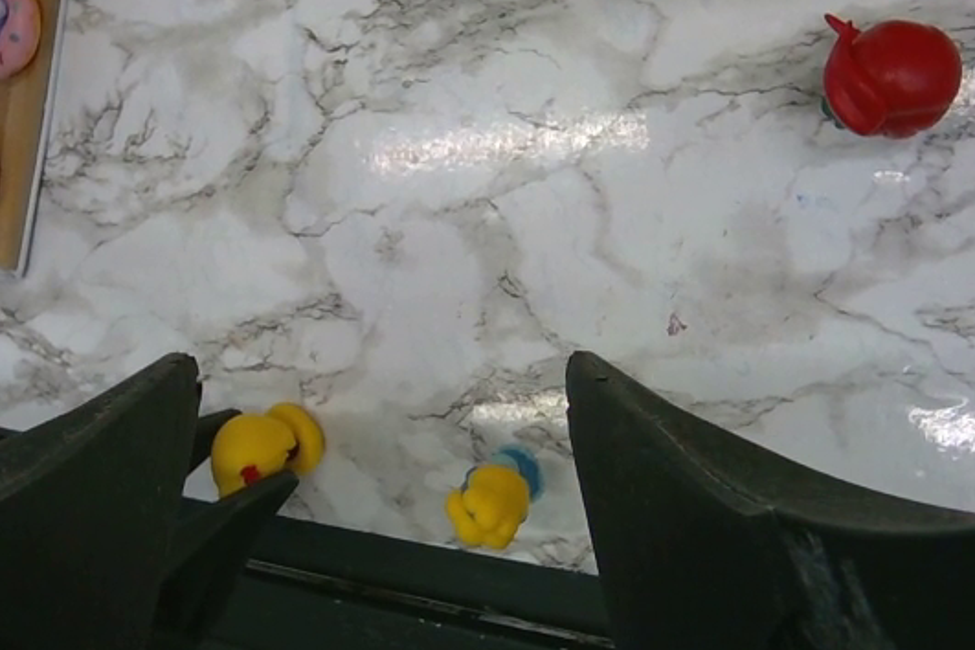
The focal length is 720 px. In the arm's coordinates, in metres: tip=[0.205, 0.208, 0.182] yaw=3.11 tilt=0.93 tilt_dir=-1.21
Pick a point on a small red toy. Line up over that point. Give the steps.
Small red toy: pixel (891, 72)
Going straight down, the gripper lands at: (585, 309)
Error right in the picture ≈ 0.102 m
Error up in the picture ≈ 0.074 m
Picture right, in the arm's axes = (cos(yaw), sin(yaw)) = (cos(3.11), sin(3.11)) = (-1.000, 0.032)
Picture up, in the arm's axes = (-sin(yaw), cos(yaw)) = (-0.032, -1.000)
Move = error right × picture right + error up × picture up = 0.102 × (-1.000, 0.032) + 0.074 × (-0.032, -1.000) = (-0.104, -0.071) m
New position = tip + move = (0.205, 0.208) + (-0.104, -0.071) = (0.101, 0.137) m
Length of the move = √((-0.104)² + (-0.071)²) = 0.126 m
Already lined up (within 0.02 m)? 0.126 ≥ 0.02, so no
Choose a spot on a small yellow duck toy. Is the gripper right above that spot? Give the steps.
Small yellow duck toy: pixel (254, 447)
Going straight down, the gripper lands at: (585, 309)
Error right in the picture ≈ -0.140 m
Error up in the picture ≈ -0.063 m
Picture right, in the arm's axes = (cos(yaw), sin(yaw)) = (cos(3.11), sin(3.11)) = (-1.000, 0.032)
Picture up, in the arm's axes = (-sin(yaw), cos(yaw)) = (-0.032, -1.000)
Move = error right × picture right + error up × picture up = -0.140 × (-1.000, 0.032) + (-0.063) × (-0.032, -1.000) = (0.142, 0.059) m
New position = tip + move = (0.205, 0.208) + (0.142, 0.059) = (0.347, 0.267) m
Length of the move = √(0.142² + 0.059²) = 0.154 m
Lined up (within 0.02 m)? 0.154 ≥ 0.02, so no
